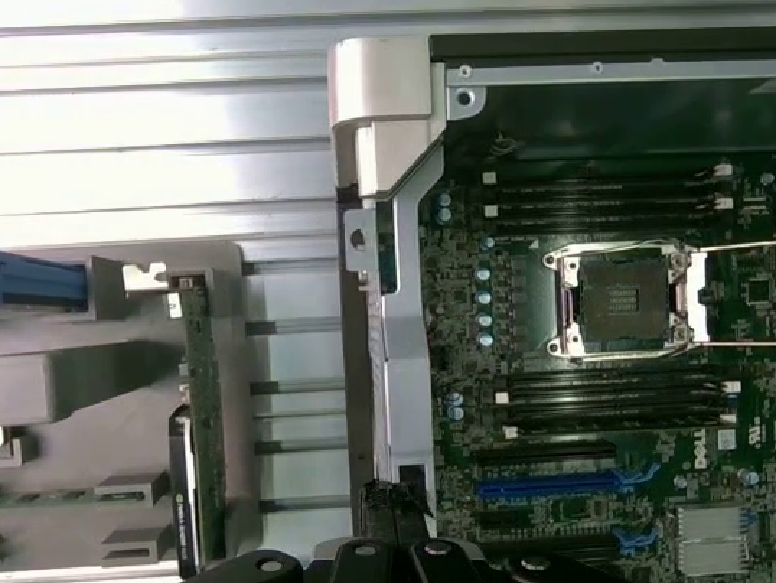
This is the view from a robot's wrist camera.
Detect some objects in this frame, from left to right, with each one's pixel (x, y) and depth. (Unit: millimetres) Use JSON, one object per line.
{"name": "gray plastic block", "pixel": [133, 546], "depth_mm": 349}
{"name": "gray plastic block", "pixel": [152, 487], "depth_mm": 349}

